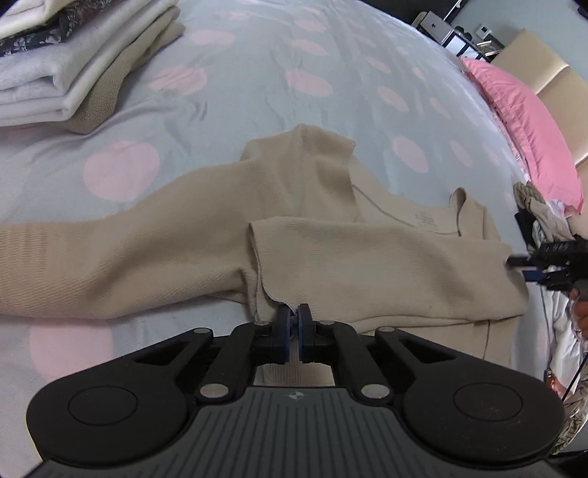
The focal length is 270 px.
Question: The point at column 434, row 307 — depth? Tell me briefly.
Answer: Around 227 mm.

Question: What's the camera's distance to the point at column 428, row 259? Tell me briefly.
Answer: Around 233 mm.

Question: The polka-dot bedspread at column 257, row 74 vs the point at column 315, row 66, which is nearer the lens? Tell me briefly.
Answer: The closer one is the polka-dot bedspread at column 257, row 74.

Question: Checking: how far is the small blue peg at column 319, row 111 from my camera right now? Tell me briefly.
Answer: I can't see the small blue peg here.

